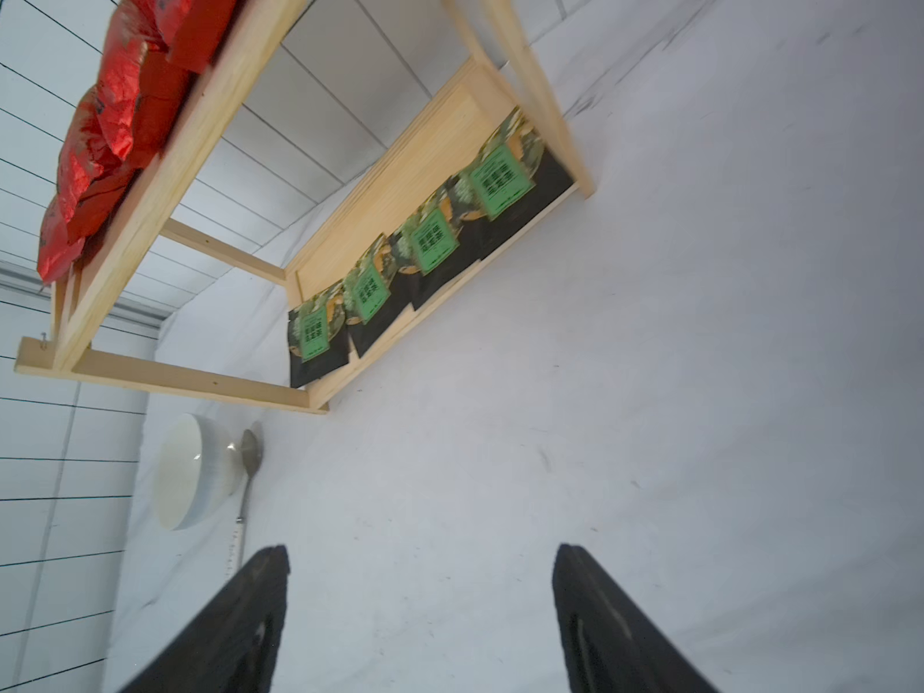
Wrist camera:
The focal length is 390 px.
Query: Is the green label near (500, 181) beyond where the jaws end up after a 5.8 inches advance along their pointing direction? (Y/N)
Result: Y.
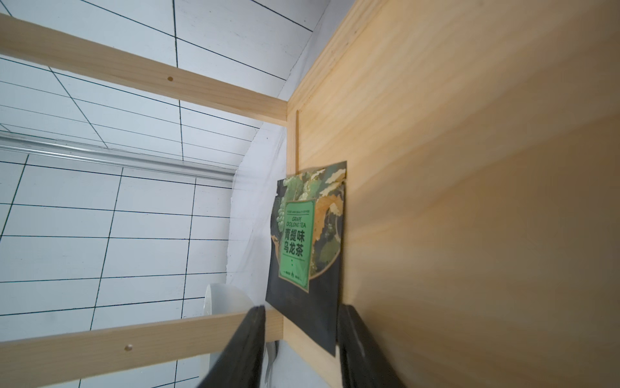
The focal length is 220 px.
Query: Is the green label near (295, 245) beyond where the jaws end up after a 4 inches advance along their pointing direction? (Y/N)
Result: N.
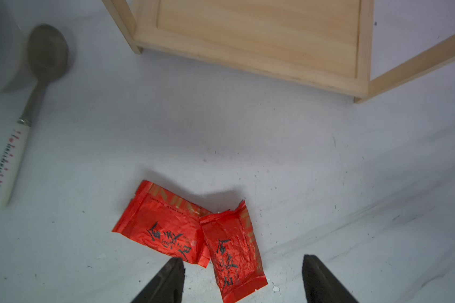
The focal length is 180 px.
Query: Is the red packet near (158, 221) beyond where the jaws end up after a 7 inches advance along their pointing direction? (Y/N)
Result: N.
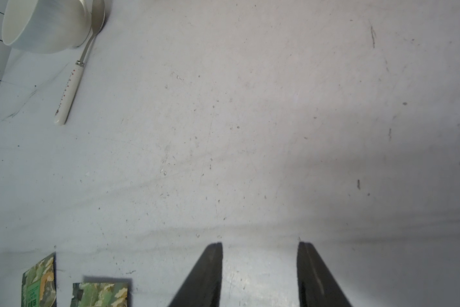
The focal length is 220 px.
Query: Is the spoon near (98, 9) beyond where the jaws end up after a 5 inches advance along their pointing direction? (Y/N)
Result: Y.
